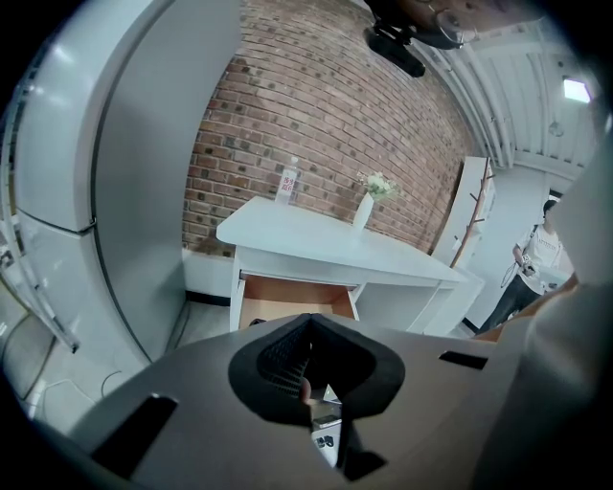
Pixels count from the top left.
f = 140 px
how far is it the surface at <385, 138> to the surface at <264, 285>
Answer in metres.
1.054 meters
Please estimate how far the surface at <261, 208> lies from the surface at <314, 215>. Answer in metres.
0.309 meters
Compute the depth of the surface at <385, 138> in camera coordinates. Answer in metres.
0.732 meters
